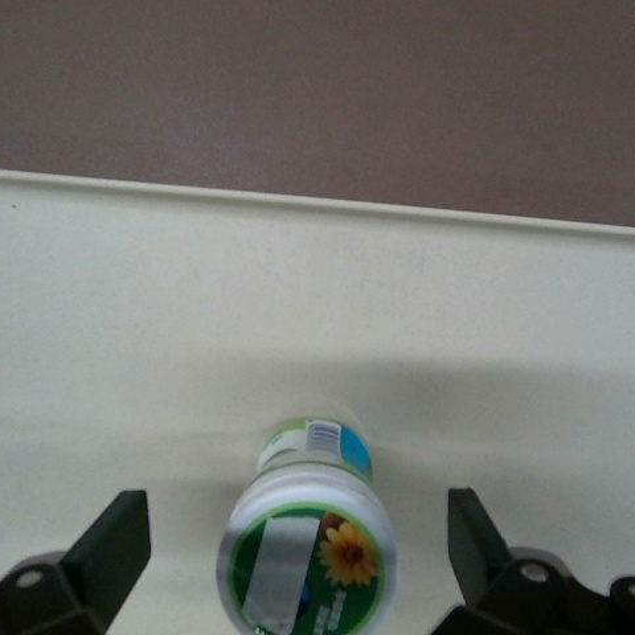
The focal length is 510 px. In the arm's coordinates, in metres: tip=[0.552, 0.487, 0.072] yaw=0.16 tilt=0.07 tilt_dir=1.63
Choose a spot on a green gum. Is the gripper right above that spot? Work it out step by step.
Green gum: pixel (307, 543)
Where the gripper would land: (301, 493)
Error right in the picture ~ 0.002 m
Error up in the picture ~ -0.011 m
Picture right, in the arm's axes = (cos(yaw), sin(yaw)) = (cos(0.16), sin(0.16)) = (0.987, 0.159)
Picture up, in the arm's axes = (-sin(yaw), cos(yaw)) = (-0.159, 0.987)
Move = error right * picture right + error up * picture up = 0.002 * (0.987, 0.159) + (-0.011) * (-0.159, 0.987) = (0.004, -0.011) m
New position = tip + move = (0.552, 0.487) + (0.004, -0.011) = (0.556, 0.476) m
Length of the move = sqrt(0.004**2 + (-0.011)**2) = 0.012 m
Lined up (within 0.02 m)? 0.012 < 0.02, so yes
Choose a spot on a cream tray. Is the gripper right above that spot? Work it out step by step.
Cream tray: pixel (103, 331)
Where the gripper would land: (301, 493)
Error right in the picture ~ -0.092 m
Error up in the picture ~ 0.045 m
Picture right, in the arm's axes = (cos(yaw), sin(yaw)) = (cos(0.16), sin(0.16)) = (0.987, 0.159)
Picture up, in the arm's axes = (-sin(yaw), cos(yaw)) = (-0.159, 0.987)
Move = error right * picture right + error up * picture up = -0.092 * (0.987, 0.159) + 0.045 * (-0.159, 0.987) = (-0.098, 0.030) m
New position = tip + move = (0.552, 0.487) + (-0.098, 0.030) = (0.454, 0.517) m
Length of the move = sqrt((-0.098)**2 + 0.030**2) = 0.102 m
Lined up (within 0.02 m)? 0.102 >= 0.02, so no
